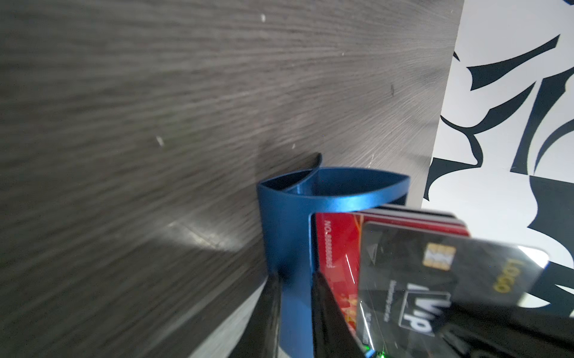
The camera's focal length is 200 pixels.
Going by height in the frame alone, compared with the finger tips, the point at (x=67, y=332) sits lower.
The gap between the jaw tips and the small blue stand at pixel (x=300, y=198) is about 5.1 cm.
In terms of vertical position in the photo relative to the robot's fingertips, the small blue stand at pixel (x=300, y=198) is further up.
